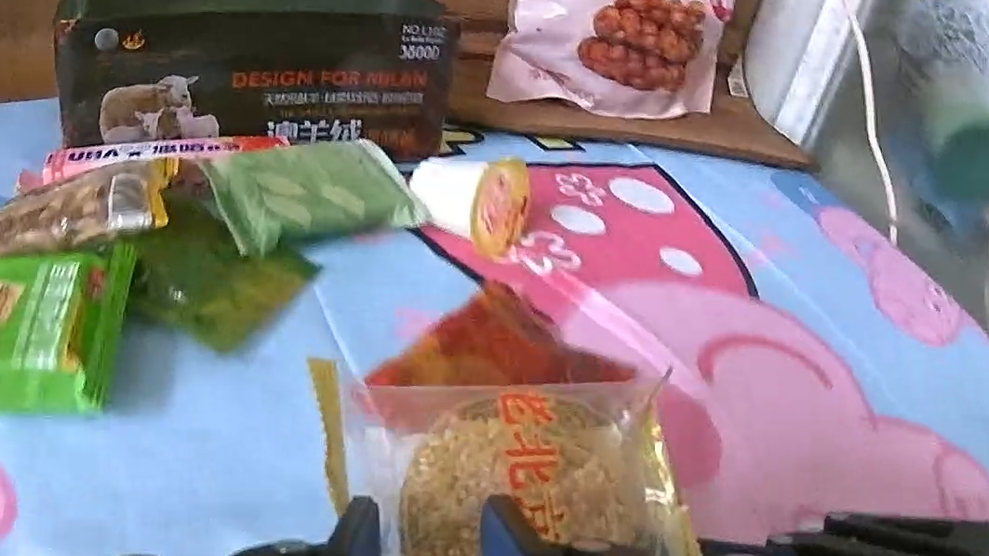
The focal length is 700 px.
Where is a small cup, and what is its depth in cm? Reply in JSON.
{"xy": [486, 194], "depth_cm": 29.1}
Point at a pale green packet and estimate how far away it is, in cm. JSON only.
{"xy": [314, 190], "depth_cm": 29.1}
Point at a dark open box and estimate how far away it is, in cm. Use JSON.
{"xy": [258, 73], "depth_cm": 30.4}
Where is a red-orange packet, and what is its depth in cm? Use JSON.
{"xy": [490, 348], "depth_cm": 24.9}
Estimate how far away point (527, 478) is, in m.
0.160
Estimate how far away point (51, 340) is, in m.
0.193
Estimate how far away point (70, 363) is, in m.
0.189
